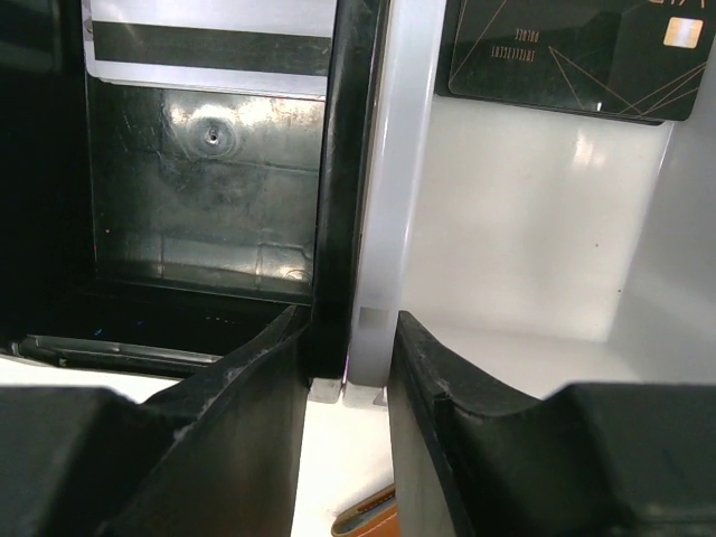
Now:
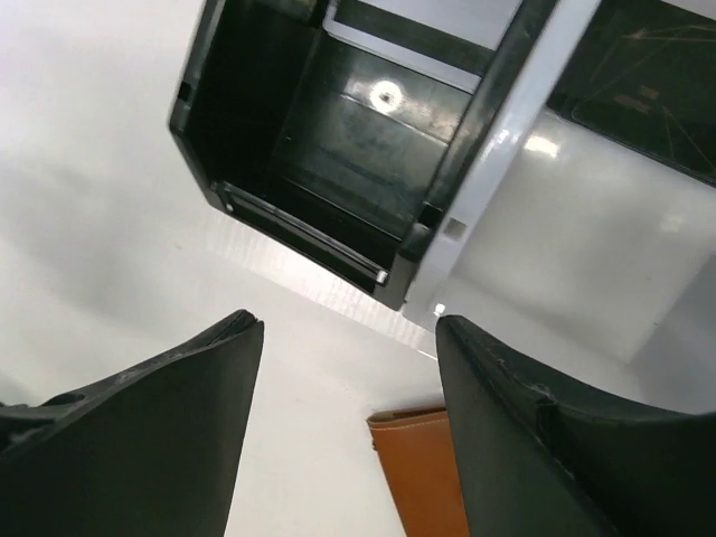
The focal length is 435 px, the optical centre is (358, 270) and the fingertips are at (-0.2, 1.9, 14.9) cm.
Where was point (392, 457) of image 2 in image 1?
out of view
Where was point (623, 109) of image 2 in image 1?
[505, 63]
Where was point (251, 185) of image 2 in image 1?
[74, 324]
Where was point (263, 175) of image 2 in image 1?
[90, 293]
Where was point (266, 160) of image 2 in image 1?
[89, 268]
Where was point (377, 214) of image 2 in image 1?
[263, 284]
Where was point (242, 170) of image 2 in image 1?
[53, 304]
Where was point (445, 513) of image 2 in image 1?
out of view
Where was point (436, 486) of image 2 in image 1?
out of view
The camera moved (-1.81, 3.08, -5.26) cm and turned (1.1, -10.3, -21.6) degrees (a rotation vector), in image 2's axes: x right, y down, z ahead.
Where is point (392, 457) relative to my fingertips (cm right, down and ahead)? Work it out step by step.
Same point in image 1: out of view, so can't triangulate
Depth: about 24.9 cm
Right of the camera = (x - centre x) * depth / focal length = (392 - 358) * 24.9 / 435 = 1.9 cm
Down from the camera = (y - centre y) * depth / focal length = (457 - 270) * 24.9 / 435 = 10.7 cm
Offset = (right, down, depth) - fingertips = (1.9, 10.7, 24.9) - (-0.2, 1.9, 14.9) = (2.1, 8.8, 10.0) cm
Between the fingers? no
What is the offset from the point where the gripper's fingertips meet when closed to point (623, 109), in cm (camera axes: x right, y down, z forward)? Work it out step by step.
Same point in image 1: (505, 63)
Lens distortion: small
Without the rotation = (505, 63) rotated by (-1.1, 10.3, 21.6) degrees = (669, 143)
Shift in x = 669 - 623 = 46 px
Pixels from centre = 669 - 358 = 311 px
Depth = (focal length * move right - pixels from centre * move ahead) / shift = (435 * (-1.81) - 311 * (-5.26)) / 46 = (-787.35 - (-1635.86)) / 46 = 848.51 / 46 = 18.4 cm
Right of the camera: about 11.3 cm
Down from the camera: about -7.0 cm
Offset = (right, down, depth) - fingertips = (11.3, -7.0, 18.4) - (-0.2, 1.9, 14.9) = (11.5, -8.9, 3.5) cm
Between the fingers? no
